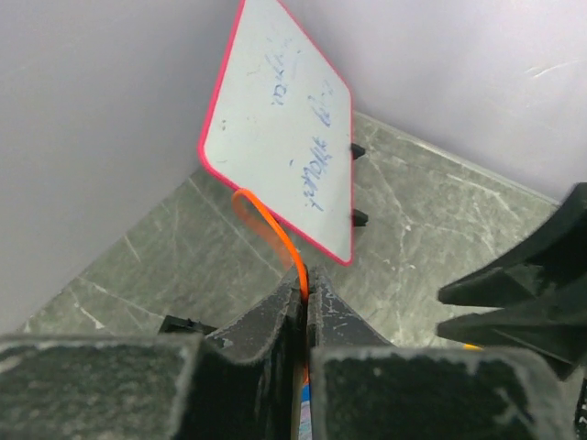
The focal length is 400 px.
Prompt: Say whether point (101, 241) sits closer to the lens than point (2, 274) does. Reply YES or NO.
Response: NO

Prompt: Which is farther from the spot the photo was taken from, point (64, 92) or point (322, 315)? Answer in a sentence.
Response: Point (64, 92) is further away.

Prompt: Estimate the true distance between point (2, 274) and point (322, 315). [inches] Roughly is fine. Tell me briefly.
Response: 23 in

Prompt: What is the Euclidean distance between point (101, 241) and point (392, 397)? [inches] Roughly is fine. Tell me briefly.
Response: approx 27 in

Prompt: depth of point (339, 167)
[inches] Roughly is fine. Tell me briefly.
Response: Estimated at 27 in.

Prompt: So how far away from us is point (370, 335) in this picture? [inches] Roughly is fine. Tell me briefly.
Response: Looks like 3 in.

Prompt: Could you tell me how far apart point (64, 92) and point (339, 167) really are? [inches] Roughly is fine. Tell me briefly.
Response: Somewhere around 16 in.

